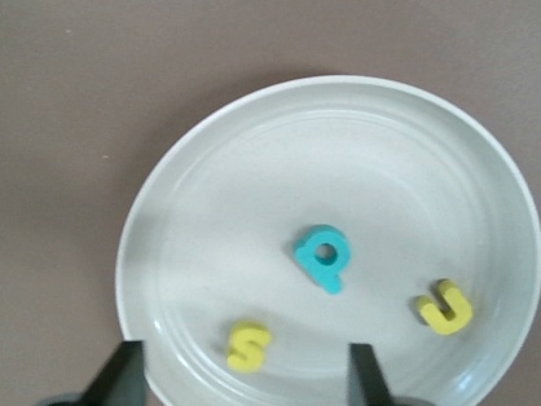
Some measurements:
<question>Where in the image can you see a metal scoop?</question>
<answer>not found</answer>
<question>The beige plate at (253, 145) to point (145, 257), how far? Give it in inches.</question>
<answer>~2.9 inches</answer>
